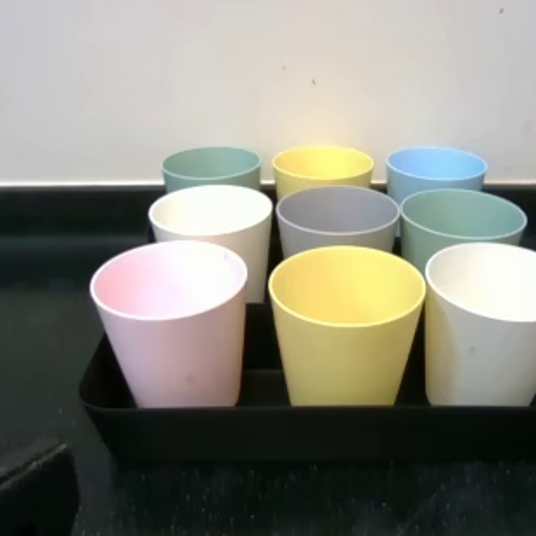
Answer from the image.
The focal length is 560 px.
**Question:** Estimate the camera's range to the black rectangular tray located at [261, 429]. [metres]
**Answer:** ~0.271 m

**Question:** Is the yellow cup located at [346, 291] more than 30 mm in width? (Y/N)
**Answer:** Y

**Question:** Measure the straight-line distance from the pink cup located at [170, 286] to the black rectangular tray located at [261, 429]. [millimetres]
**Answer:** ~96 mm

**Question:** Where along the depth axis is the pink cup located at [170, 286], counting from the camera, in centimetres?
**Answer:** ~30.6 cm

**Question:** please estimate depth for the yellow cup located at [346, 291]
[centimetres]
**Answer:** ~29.8 cm

